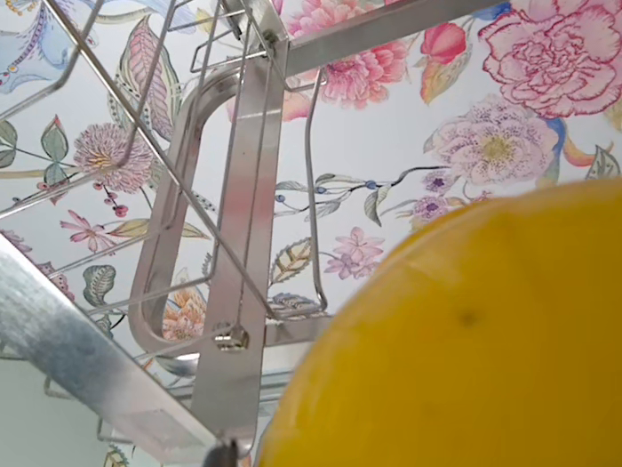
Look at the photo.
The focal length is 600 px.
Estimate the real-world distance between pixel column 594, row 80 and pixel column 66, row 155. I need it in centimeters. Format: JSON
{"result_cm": 54.4}

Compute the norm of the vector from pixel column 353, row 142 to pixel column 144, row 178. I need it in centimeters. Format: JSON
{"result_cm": 24.3}

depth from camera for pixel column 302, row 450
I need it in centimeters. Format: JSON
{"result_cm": 7.8}

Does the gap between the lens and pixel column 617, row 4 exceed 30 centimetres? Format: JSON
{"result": true}

